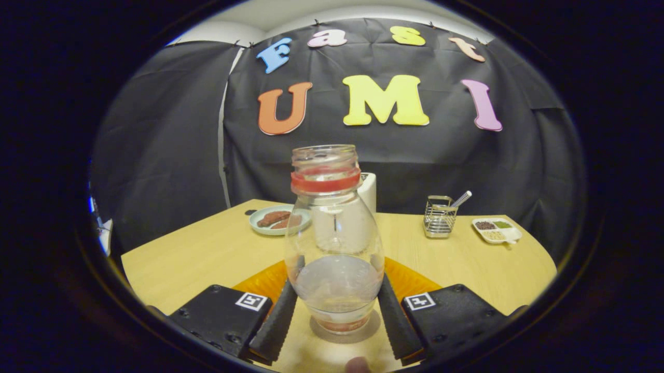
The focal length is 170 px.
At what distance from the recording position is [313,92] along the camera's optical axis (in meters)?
0.648

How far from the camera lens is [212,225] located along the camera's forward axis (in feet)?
1.616

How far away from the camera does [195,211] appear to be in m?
0.727

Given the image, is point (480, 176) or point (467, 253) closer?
point (467, 253)

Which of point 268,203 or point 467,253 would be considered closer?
point 467,253

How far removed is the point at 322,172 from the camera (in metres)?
0.081

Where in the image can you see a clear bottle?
(334,243)

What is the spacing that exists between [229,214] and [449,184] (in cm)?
86.6

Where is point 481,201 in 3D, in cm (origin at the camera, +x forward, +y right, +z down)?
(47.8, 55.2, 3.9)

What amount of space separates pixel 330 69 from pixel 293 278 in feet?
2.900

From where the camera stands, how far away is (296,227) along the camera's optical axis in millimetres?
90

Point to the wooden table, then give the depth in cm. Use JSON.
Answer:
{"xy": [207, 254], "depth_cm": 31.5}

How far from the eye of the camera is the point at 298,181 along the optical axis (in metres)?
0.085

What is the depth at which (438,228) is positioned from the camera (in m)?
0.332

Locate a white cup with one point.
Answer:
[369, 190]

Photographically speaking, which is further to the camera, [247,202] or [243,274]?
[247,202]

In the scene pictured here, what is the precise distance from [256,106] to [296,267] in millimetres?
1016

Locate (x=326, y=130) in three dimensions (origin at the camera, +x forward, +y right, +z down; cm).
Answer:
(65.3, -4.4, -29.1)

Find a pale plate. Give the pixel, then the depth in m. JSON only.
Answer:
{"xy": [273, 232], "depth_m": 0.407}

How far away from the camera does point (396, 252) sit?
12.31 inches

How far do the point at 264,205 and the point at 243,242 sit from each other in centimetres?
29.6

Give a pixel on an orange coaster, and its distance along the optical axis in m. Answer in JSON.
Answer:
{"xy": [259, 284], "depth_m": 0.086}

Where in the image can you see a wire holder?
(440, 216)
